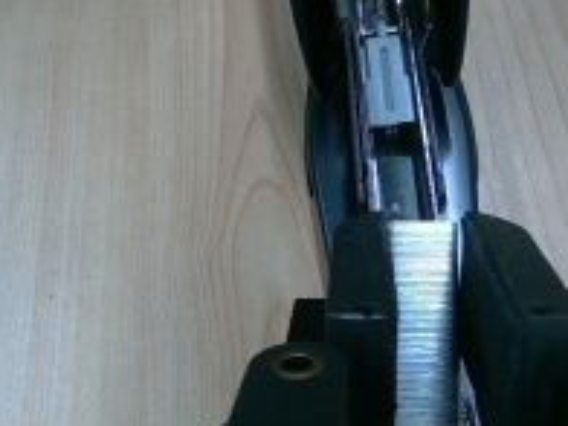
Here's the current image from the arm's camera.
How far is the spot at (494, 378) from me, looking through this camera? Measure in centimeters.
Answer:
Roughly 7.9 cm.
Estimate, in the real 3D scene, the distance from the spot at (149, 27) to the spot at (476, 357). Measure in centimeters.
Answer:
Estimated: 20.0 cm.
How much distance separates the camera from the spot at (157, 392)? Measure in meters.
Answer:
0.188 m or so.
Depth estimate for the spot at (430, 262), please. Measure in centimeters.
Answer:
About 10.3 cm.
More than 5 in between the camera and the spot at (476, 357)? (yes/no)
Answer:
No
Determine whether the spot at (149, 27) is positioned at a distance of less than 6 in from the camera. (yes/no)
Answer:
No
